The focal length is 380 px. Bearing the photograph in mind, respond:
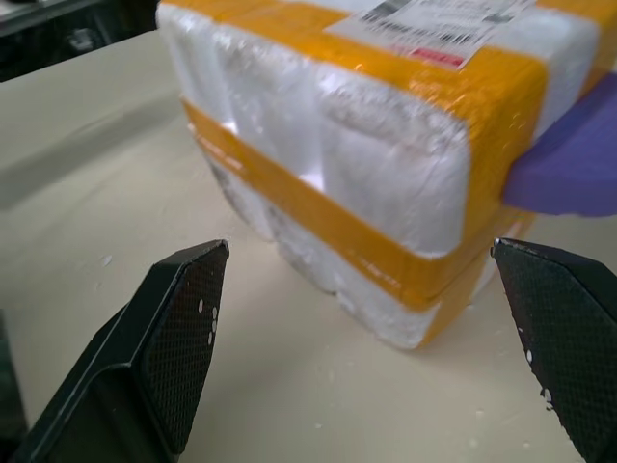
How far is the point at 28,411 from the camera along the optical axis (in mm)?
288

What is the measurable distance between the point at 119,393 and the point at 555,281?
83 millimetres

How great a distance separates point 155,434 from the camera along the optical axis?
2.50 inches

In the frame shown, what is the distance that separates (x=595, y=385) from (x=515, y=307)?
1.11 inches

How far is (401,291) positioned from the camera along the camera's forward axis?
19.9 cm

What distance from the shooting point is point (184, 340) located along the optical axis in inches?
2.78

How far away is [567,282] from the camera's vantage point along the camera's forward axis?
0.07 meters

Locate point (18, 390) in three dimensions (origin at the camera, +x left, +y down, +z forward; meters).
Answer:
(0.229, 0.127, 0.300)

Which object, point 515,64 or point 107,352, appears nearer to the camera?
point 107,352

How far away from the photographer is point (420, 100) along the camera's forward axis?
11.3 cm

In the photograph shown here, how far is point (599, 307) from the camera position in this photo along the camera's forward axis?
6.5 centimetres

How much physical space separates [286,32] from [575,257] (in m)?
0.14

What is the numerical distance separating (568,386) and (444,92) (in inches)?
3.22

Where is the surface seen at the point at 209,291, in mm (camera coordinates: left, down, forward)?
(21, 14, 86)

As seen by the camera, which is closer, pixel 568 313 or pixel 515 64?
pixel 568 313

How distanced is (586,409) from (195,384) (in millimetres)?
73

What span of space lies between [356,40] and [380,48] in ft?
0.04

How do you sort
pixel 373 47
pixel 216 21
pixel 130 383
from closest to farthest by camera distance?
pixel 130 383, pixel 373 47, pixel 216 21

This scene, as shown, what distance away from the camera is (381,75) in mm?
123

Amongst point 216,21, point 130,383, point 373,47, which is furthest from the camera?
point 216,21

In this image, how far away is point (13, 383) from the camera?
0.30 metres

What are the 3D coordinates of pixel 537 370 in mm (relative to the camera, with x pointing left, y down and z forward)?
(-51, 31, 83)

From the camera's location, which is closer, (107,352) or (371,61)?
(107,352)
